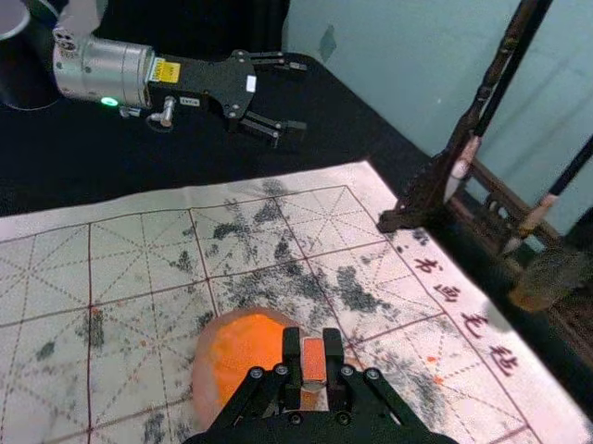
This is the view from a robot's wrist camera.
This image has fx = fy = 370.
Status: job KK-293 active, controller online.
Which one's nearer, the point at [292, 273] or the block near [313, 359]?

block near [313, 359]

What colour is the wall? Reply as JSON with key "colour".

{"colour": "light blue"}

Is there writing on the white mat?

Yes, there is writing along the edge of the white mat.

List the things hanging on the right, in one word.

Brushes

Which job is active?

The active job is KK-293.

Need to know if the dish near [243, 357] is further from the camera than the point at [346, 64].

No.

